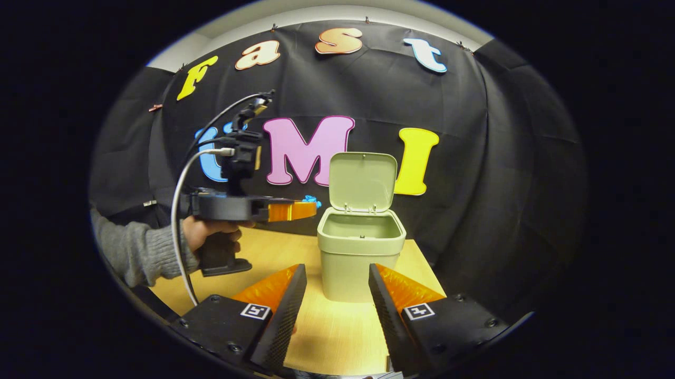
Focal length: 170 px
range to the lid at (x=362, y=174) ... 464mm
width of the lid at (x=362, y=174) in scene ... 184mm
